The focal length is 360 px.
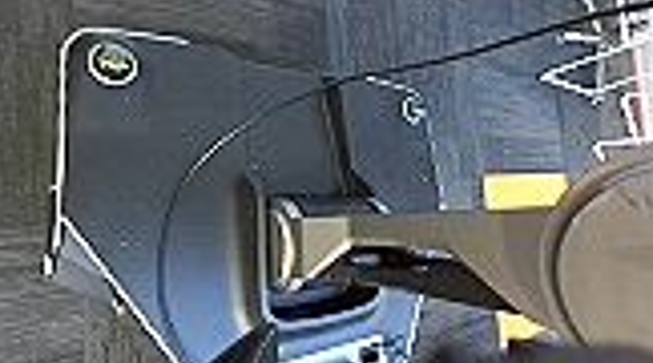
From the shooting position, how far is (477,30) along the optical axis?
1.431 meters

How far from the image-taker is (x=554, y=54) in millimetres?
1758

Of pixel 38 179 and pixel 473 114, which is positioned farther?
pixel 473 114

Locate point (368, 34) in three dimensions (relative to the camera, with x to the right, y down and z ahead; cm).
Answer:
(12.8, -44.6, 110.9)

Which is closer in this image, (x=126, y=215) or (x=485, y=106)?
(x=126, y=215)

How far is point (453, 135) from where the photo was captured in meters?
1.276

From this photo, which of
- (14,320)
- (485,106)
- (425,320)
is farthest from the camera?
(485,106)

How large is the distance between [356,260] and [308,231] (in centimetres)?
6.5

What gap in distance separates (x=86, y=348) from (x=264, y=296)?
0.434 m

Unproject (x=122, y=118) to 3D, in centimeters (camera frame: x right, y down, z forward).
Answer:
(-25.6, -7.8, 45.2)

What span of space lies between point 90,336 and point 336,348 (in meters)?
0.471

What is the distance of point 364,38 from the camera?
1099 mm

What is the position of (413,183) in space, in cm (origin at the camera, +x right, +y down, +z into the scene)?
(17.3, 0.4, 72.4)

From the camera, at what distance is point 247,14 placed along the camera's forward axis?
892 millimetres

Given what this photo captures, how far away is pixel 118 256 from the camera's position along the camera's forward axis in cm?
41.4

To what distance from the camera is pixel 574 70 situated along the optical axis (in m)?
1.852

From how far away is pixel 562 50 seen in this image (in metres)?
1.813

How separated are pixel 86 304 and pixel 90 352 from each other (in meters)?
0.091

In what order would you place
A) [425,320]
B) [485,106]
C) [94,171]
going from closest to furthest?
[94,171]
[425,320]
[485,106]

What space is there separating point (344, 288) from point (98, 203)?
0.390 m

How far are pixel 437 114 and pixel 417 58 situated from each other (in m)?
0.198

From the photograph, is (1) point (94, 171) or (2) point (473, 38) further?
(2) point (473, 38)

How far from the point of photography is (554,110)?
1702 millimetres
